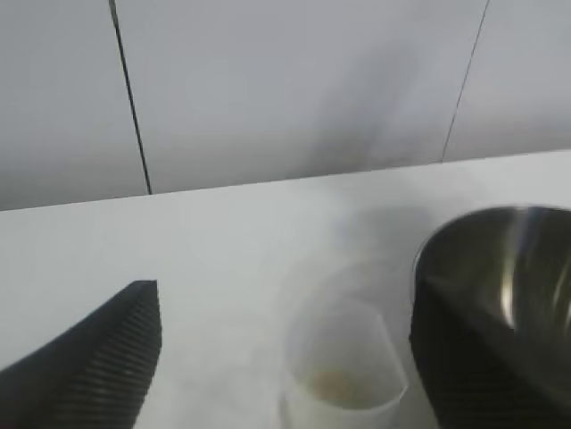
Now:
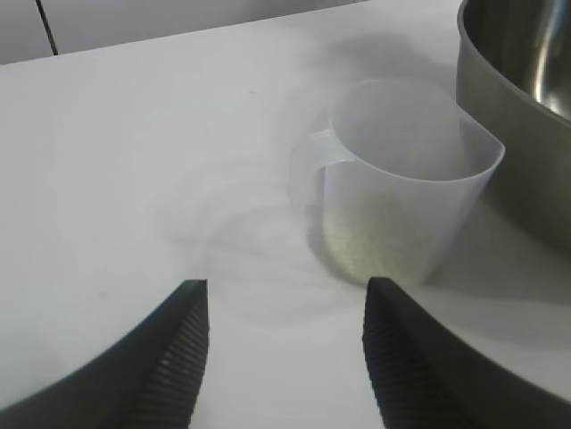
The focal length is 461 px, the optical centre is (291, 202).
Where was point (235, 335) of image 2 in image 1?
out of view
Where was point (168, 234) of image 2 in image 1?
[159, 371]
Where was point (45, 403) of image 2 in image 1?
on the gripper
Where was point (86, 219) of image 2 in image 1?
hidden
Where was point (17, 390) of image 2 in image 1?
out of view
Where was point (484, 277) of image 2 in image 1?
out of view
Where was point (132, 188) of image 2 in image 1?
hidden
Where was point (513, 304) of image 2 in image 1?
out of view
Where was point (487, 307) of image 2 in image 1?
out of view
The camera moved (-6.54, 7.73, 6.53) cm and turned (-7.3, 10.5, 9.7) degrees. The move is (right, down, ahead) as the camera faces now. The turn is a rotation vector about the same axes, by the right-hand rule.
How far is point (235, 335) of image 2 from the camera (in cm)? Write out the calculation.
In image 1: out of view, so can't triangulate
Estimated depth ≈ 20.7 cm
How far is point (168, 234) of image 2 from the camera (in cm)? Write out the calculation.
In image 1: (159, 371)
Lens distortion: small
Without the rotation = (159, 371) rotated by (7.3, -10.5, -9.7) degrees = (97, 343)
Shift in y = 343 − 234 = 109 px
Pixels from centre = 343 − 202 = 141 px
Depth = (focal length × move down − pixels from centre × move ahead) / shift = (461 × 7.73 − 141 × 6.53) / 109 = (3563.53 − 920.73) / 109 = 2642.8 / 109 = 24.2 cm
